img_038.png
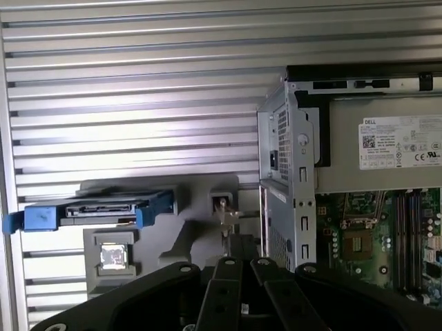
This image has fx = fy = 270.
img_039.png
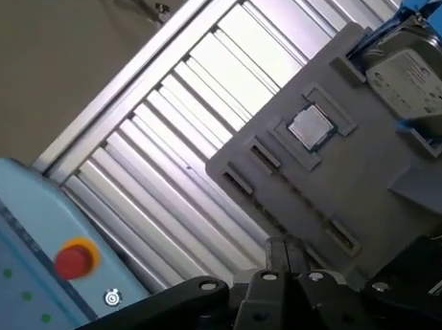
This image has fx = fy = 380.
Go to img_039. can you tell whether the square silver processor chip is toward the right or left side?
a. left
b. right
b
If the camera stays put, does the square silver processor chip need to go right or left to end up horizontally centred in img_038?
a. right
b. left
a
